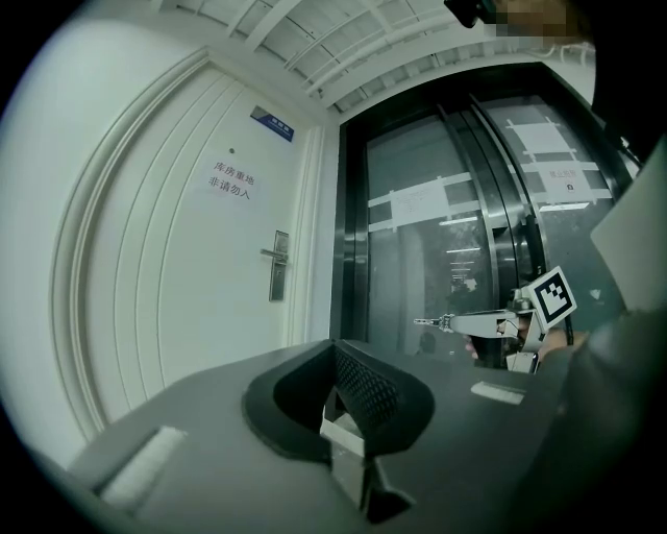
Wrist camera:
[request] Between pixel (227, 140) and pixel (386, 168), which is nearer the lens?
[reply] pixel (227, 140)
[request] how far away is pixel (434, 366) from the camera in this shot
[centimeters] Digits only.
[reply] 6.4
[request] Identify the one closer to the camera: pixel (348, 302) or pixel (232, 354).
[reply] pixel (232, 354)
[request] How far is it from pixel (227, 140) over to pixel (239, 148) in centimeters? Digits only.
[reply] 7.0
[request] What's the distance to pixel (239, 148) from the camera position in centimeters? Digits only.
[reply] 57.9
